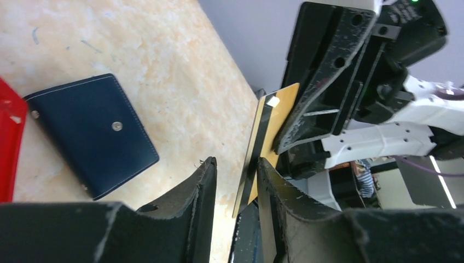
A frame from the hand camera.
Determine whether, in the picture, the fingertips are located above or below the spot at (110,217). Above.
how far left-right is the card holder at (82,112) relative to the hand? 5.5 inches to the left.
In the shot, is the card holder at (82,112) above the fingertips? Yes.
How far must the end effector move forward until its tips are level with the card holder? Around 2.7 inches.
